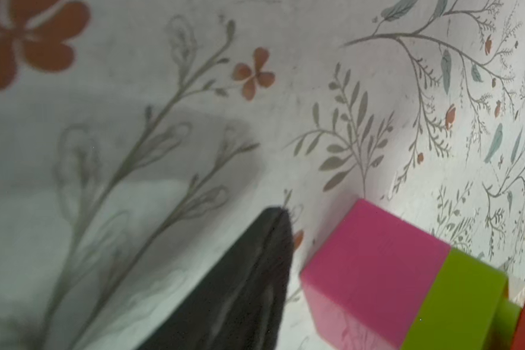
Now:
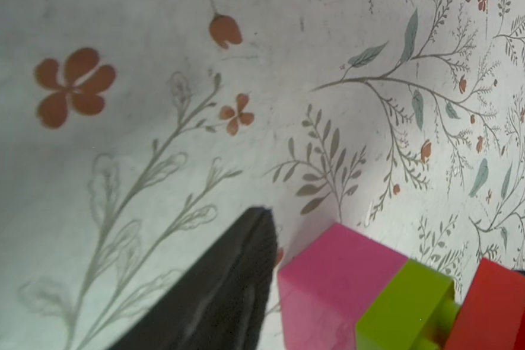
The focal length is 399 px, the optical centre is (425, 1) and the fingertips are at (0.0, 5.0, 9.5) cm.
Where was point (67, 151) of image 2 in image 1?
[19, 123]
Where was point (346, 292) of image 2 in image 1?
[382, 288]
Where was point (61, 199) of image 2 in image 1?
[13, 189]
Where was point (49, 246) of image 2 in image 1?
out of view
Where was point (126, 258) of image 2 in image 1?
[111, 261]
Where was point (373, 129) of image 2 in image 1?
[402, 92]
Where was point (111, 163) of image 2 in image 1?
[86, 138]
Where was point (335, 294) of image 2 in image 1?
[370, 292]
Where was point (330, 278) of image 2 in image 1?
[362, 270]
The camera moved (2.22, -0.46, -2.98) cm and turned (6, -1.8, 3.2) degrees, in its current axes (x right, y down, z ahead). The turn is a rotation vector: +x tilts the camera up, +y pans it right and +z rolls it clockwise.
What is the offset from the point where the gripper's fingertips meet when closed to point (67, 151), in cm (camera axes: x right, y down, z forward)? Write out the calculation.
Same point in image 1: (19, 123)
Lens distortion: small, but non-square pixels can throw off triangulation
Depth by eye ≈ 9.1 cm
Right of the camera ≈ -8.1 cm
Down from the camera ≈ 3.2 cm
From the fingertips = (right, down, depth) - fingertips = (-8.1, 3.2, 9.1) - (0.0, 5.0, 9.5) = (-8.1, -1.8, -0.4) cm
Would closing now pinch that exact spot? no
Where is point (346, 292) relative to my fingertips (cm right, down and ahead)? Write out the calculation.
Same point in image 1: (382, 288)
Lens distortion: small
With the camera's turn undone = (382, 288) rotated by (-6, 1.8, -3.2) degrees = (410, 358)
Disparity in y = 358 - 292 = 66 px
Pixels from centre = 358 - 1 = 357 px
Depth = (focal length × move down - pixels from centre × move ahead) / disparity = (399 × (-0.46) - 357 × (-2.98)) / 66 = (-183.54 - (-1063.86)) / 66 = 880.32 / 66 = 13.3 cm
Right of the camera ≈ -2.6 cm
Down from the camera ≈ 9.1 cm
From the fingertips = (right, down, depth) - fingertips = (-2.6, 9.1, 13.3) - (0.0, 5.0, 9.5) = (-2.6, 4.1, 3.8) cm
Would closing now pinch that exact spot? no
